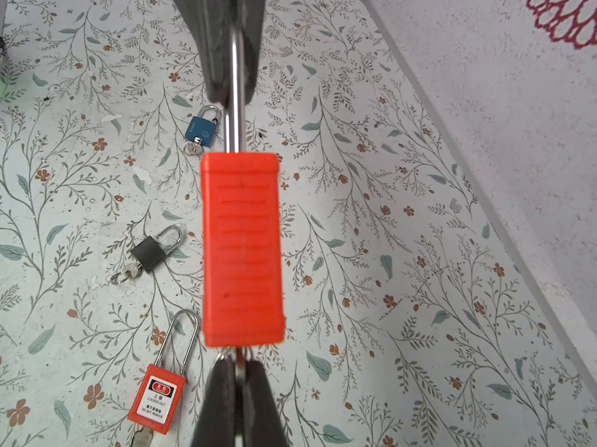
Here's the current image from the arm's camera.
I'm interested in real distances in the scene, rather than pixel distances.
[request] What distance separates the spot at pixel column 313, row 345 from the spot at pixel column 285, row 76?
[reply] approx. 410 millimetres
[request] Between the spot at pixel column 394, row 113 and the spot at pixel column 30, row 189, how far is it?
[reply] approx. 581 millimetres
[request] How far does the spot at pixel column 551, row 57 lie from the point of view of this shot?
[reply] approx. 506 millimetres
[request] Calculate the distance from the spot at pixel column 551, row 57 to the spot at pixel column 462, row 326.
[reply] approx. 380 millimetres
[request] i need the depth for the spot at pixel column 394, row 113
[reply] approx. 597 millimetres
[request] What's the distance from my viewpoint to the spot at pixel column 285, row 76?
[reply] approx. 543 millimetres
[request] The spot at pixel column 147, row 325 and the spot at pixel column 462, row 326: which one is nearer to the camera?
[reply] the spot at pixel column 147, row 325
